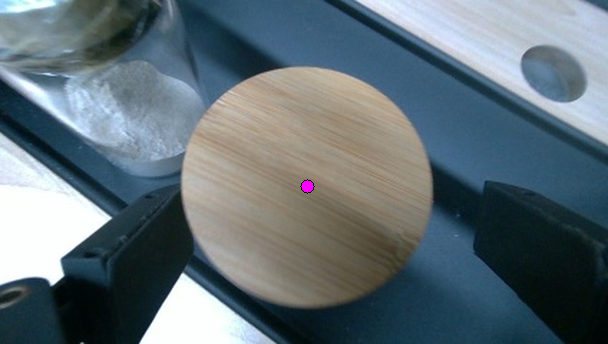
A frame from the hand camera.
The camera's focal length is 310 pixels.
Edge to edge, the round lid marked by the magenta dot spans 6.7 cm.
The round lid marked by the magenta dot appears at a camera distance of 8.3 cm.
